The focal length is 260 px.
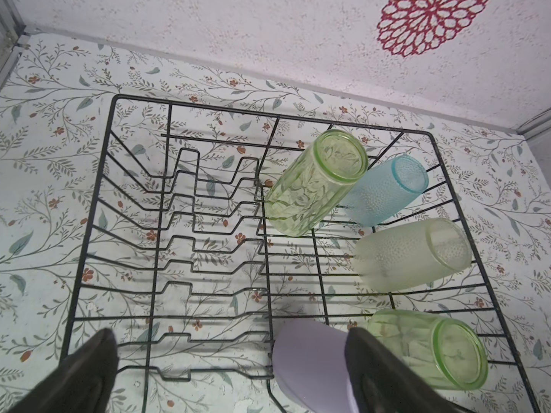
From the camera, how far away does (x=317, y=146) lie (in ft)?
0.906

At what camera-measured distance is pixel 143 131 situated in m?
0.391

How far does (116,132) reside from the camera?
0.374 m

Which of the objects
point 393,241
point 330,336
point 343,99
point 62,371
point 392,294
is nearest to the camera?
point 62,371

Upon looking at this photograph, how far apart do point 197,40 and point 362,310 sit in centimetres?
53.8

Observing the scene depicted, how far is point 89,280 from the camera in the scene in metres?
0.293

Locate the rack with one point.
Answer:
(87, 240)

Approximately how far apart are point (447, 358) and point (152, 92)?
0.533m

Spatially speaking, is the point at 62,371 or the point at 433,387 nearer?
the point at 62,371

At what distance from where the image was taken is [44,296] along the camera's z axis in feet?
0.884

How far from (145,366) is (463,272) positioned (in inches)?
20.69

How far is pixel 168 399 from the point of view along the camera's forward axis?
0.929ft

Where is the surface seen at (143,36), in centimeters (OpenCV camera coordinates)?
(-26.0, -31.3, 45.7)

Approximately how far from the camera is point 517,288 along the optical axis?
53.1cm

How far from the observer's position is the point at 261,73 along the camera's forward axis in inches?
21.62

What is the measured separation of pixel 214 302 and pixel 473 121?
73.6 cm

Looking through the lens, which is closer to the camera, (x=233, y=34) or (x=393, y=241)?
(x=393, y=241)

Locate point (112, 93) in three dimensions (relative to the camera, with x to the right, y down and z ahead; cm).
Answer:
(-28.2, -18.2, 39.6)
